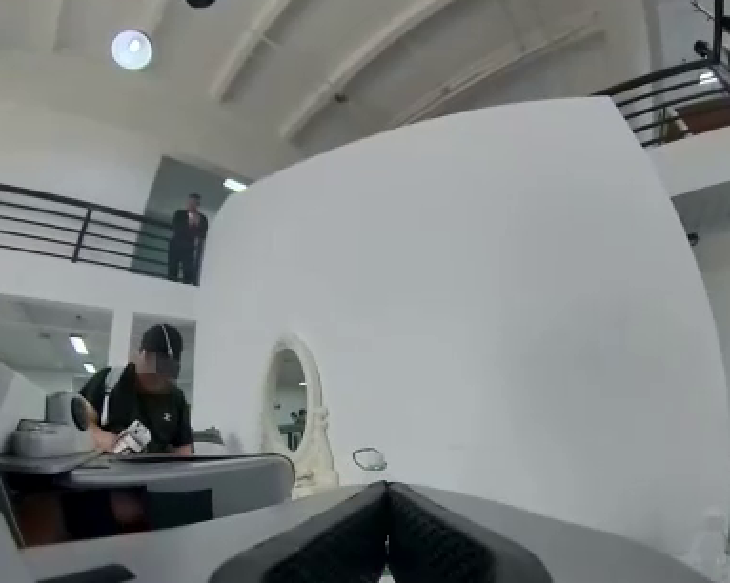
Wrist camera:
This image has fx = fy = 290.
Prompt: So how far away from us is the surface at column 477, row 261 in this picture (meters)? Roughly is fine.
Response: 0.99 meters

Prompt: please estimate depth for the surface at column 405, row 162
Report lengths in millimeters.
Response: 1376 millimeters

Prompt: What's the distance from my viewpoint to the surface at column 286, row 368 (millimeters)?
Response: 1728 millimeters

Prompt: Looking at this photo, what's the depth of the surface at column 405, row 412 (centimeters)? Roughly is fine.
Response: 105 centimeters

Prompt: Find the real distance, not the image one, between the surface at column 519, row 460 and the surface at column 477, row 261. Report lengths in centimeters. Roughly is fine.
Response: 69 centimeters

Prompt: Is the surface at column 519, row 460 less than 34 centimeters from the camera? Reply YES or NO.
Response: NO

